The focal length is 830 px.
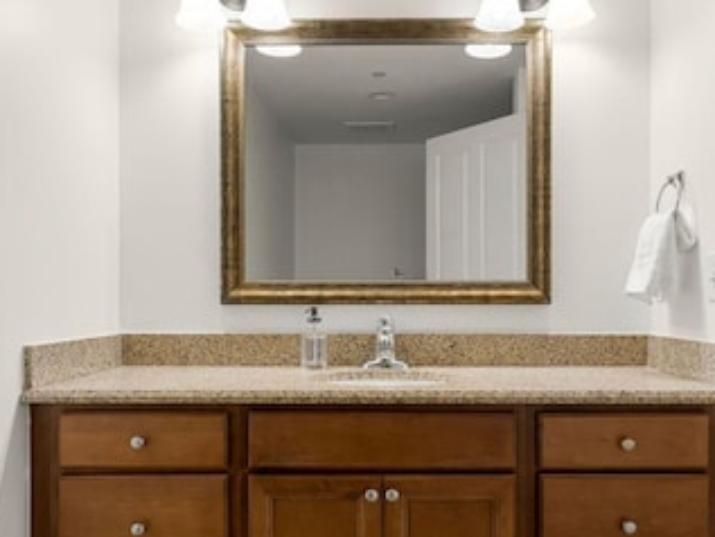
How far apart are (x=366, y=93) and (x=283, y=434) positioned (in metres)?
1.13

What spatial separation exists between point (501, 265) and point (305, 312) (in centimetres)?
63

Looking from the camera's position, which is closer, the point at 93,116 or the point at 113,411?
the point at 113,411

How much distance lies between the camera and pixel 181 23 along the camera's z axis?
2.48m

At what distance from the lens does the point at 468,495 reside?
1.95 metres

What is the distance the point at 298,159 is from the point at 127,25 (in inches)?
26.1

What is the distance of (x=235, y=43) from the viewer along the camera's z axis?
8.50 ft

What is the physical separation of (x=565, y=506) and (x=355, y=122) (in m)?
1.30

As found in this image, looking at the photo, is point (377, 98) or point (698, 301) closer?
point (698, 301)

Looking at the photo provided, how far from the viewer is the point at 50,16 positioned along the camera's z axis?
2131mm

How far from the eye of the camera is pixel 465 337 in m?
2.54

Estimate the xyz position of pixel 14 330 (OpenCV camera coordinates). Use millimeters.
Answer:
(-783, 143, 1924)

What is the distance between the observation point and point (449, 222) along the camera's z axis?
8.42ft

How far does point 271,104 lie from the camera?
259cm

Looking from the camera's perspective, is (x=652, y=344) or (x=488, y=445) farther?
(x=652, y=344)

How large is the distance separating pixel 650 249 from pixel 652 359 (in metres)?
0.39

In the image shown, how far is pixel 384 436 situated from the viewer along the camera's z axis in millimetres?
1965

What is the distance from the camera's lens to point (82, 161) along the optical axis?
2335 mm

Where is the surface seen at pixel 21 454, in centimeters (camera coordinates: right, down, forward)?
(-79, 44, 198)

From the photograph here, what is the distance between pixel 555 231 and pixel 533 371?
0.46 meters

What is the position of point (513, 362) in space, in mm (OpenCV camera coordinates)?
(480, 289, 2530)
